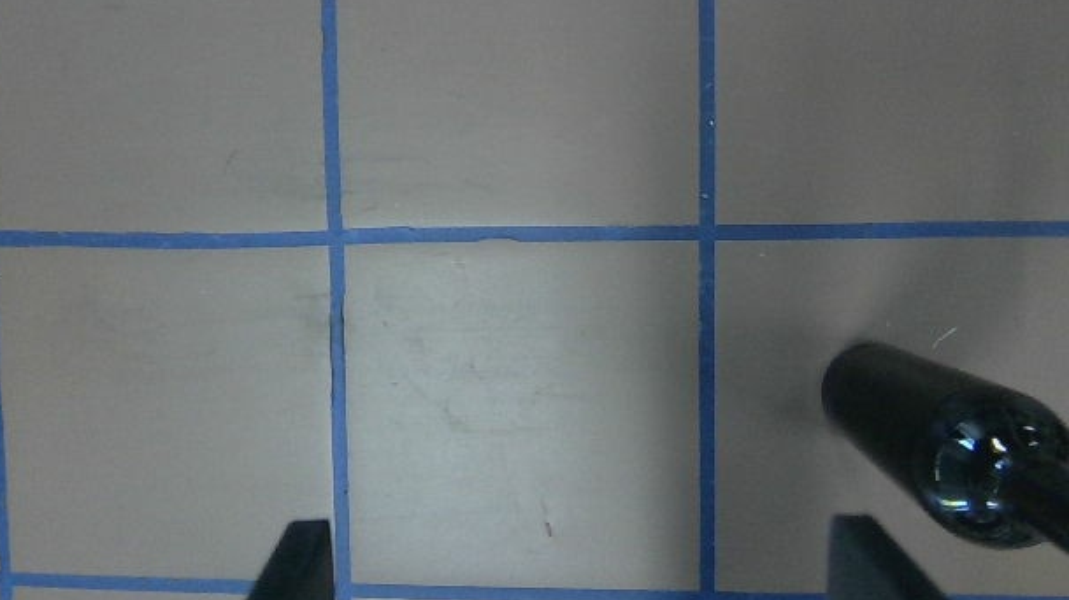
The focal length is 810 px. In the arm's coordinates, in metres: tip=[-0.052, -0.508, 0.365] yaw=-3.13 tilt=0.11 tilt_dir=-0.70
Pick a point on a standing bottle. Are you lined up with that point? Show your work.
Standing bottle: pixel (955, 435)
Where the gripper would land: (577, 312)
Error right in the picture: about 0.167 m
Error up in the picture: about -0.037 m
Picture right, in the arm's axes = (cos(yaw), sin(yaw)) = (cos(-3.13), sin(-3.13)) = (-1.000, -0.012)
Picture up, in the arm's axes = (-sin(yaw), cos(yaw)) = (0.012, -1.000)
Move = error right * picture right + error up * picture up = 0.167 * (-1.000, -0.012) + (-0.037) * (0.012, -1.000) = (-0.167, 0.035) m
New position = tip + move = (-0.052, -0.508) + (-0.167, 0.035) = (-0.219, -0.473) m
Distance to move = sqrt((-0.167)^2 + 0.035^2) = 0.171 m
Lined up (within 0.02 m)? 0.171 >= 0.02, so no
